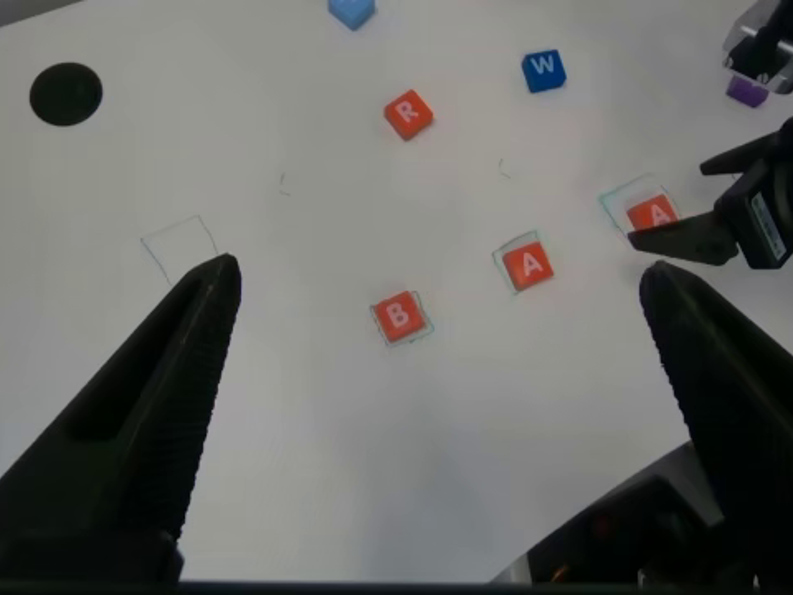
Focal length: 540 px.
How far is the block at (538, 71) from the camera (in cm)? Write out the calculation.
Actual size ≈ 3.4 cm
Endpoints: (524, 75), (562, 66)
Size in pixels = √((562 − 524)² + (75 − 66)²) = 39 px
Depth = focal length × actual size / size in pixels = 540 × 3.4 / 39 = 47.1 cm
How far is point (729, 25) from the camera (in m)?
0.499
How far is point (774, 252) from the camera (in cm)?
29.3
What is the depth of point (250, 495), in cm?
39.2
